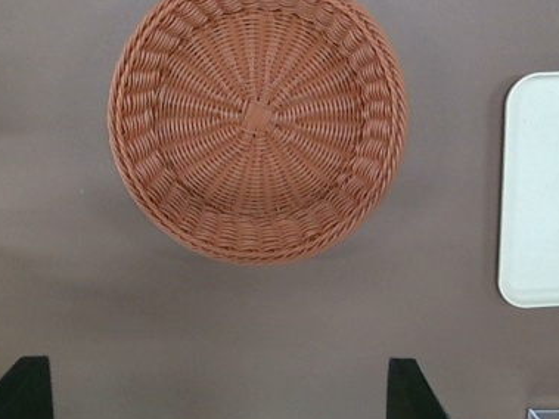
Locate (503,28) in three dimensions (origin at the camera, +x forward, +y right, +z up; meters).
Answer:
(0.598, 0.236, 0.191)

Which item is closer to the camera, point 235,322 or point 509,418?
point 235,322

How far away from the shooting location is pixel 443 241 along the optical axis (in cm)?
65.4

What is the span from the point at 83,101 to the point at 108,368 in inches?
12.31

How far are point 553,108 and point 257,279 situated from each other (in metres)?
0.38

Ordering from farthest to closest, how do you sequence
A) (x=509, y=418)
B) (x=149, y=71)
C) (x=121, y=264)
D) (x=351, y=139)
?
1. (x=509, y=418)
2. (x=121, y=264)
3. (x=351, y=139)
4. (x=149, y=71)

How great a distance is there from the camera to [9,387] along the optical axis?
129 mm

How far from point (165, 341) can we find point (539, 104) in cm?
49.5

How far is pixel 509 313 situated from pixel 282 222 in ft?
0.96

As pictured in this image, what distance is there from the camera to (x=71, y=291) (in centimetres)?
65.3

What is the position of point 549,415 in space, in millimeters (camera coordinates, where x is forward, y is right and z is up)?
(713, 329, -250)

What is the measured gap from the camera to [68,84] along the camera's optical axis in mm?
595

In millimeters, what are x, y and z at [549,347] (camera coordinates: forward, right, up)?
(693, 321, -163)

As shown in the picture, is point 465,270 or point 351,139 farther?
point 465,270

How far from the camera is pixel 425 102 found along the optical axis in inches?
24.18

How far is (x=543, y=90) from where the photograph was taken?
0.61m

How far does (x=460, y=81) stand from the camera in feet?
2.00

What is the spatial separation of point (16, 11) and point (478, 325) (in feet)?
2.03

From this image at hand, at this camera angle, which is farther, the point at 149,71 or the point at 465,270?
the point at 465,270

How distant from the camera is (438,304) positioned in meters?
0.67

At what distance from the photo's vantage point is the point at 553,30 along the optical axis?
0.60 meters

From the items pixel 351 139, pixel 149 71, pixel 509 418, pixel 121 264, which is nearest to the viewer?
pixel 149 71

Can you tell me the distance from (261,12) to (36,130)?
0.893ft
